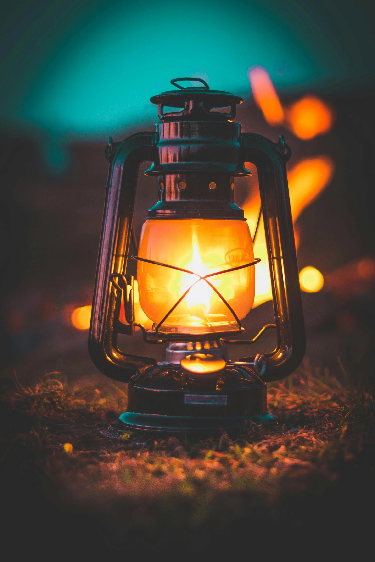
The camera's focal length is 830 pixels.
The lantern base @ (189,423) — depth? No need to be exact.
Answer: 57 cm
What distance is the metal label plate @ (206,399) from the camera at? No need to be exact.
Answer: 58 cm
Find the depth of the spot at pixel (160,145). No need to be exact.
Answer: 59 cm
